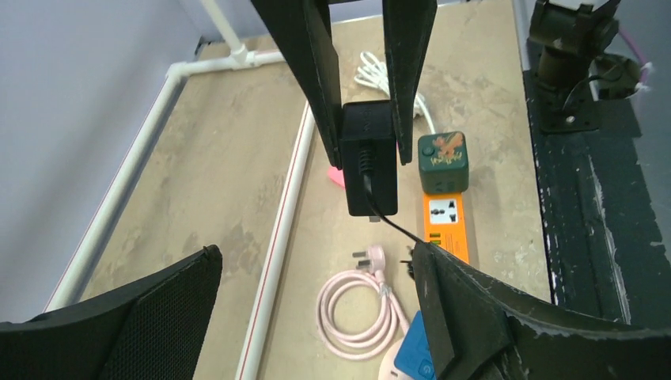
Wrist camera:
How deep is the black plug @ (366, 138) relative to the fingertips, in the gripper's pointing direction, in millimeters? 28
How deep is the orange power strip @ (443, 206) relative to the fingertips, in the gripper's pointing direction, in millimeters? 196
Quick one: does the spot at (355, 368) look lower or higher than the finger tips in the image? lower
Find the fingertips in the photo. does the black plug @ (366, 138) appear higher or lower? higher
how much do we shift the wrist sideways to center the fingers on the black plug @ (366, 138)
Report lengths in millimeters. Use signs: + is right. +19
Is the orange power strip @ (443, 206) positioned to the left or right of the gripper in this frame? right
